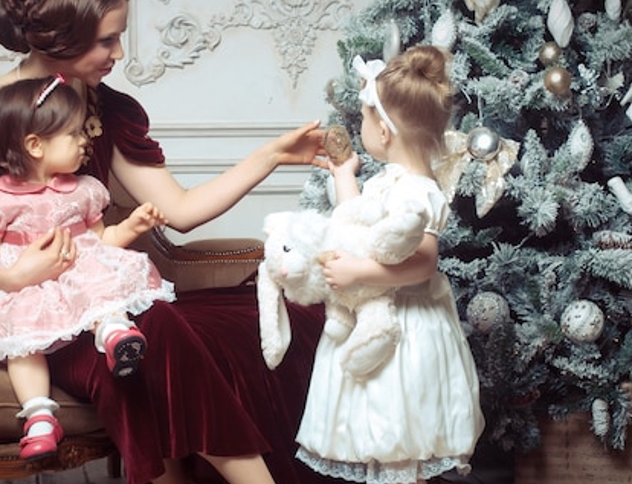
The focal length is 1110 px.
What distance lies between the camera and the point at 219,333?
2.55 metres

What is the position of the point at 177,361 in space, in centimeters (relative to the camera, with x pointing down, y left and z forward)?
(25, 29, 235)

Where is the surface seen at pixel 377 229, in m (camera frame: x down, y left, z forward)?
(-0.02, -0.12, 2.21)

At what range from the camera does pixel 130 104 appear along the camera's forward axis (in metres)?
2.96

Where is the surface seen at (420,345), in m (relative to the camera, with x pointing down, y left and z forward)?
(0.22, -0.22, 2.31)

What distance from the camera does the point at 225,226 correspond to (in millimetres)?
4036

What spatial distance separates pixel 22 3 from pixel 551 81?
1.39 m

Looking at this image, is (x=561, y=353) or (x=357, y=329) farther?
(x=561, y=353)

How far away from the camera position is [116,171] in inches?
116

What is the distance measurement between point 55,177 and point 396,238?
0.85 metres

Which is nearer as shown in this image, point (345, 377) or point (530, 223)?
point (345, 377)

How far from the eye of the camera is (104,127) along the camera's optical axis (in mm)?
2909

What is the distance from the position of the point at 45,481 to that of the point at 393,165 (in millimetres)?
1692

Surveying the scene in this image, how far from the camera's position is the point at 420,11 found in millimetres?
3214

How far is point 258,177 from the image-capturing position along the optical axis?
277 centimetres

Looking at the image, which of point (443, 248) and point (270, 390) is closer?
point (270, 390)

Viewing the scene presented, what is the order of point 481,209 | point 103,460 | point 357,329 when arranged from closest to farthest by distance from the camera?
point 357,329 < point 481,209 < point 103,460

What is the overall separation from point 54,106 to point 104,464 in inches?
61.3

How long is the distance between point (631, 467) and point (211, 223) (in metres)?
1.68

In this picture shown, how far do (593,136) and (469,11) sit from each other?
504 mm

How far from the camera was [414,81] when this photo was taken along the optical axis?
2294 millimetres

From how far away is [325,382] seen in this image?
7.80ft

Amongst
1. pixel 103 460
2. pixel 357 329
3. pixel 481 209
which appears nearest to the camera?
pixel 357 329
